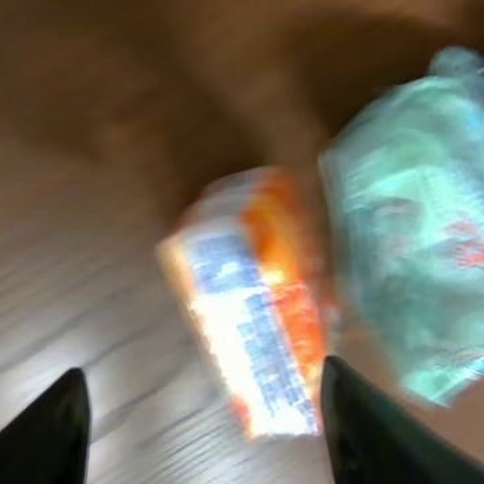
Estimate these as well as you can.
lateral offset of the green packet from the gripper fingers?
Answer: Best guess: 6.8cm to the right.
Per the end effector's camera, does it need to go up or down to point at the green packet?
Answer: The gripper should go up.
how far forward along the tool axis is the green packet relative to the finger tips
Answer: Still 5.1cm.
